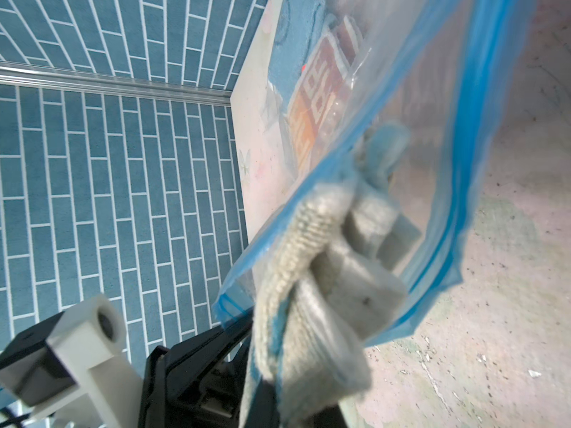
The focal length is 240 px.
how far away is the spot at <567, 398> from the camera in this shot
Roughly is fine. Answer: ~14 centimeters
Which is further into the scene, the spot at <268, 21> or the spot at <195, 116>? Answer: The spot at <195, 116>
Estimate how far the spot at <71, 388> lies from the spot at <195, 116> in the physical scene. Roughly is fine. Answer: ~75 centimeters
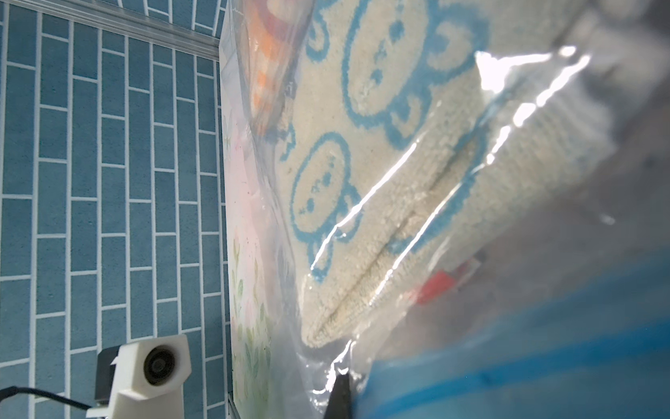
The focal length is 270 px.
how far away is the spot at <65, 391> from the camera in this shot
Roughly is fine. Answer: ~45 centimeters
Which is further into the scene, the spot at <576, 188> or the spot at <370, 63>? Answer: The spot at <370, 63>
Estimate how far the spot at <220, 340> lies from the spot at <576, 188> in the physical scene. Roughly is fine. Answer: ~64 centimeters
